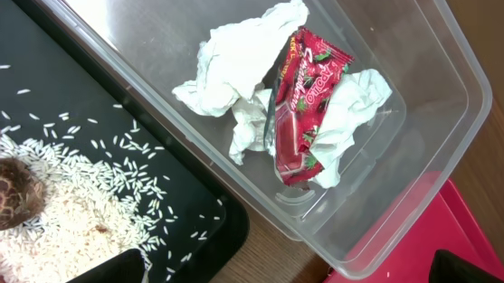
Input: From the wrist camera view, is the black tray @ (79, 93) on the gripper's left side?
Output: yes
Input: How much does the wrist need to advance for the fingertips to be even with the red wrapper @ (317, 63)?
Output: Still 7.1 in.
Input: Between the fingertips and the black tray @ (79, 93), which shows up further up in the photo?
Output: The black tray @ (79, 93) is further up in the photo.
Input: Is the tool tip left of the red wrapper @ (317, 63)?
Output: yes
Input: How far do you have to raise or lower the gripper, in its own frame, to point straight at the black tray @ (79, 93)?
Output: The up/down move of the end effector in its own frame that lines it up with the black tray @ (79, 93) is 0.9 in up.
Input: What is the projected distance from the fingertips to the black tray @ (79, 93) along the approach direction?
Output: Something like 5.4 in.
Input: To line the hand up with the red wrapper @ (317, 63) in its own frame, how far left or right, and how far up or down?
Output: It's 0.9 in to the right and 1.5 in up.
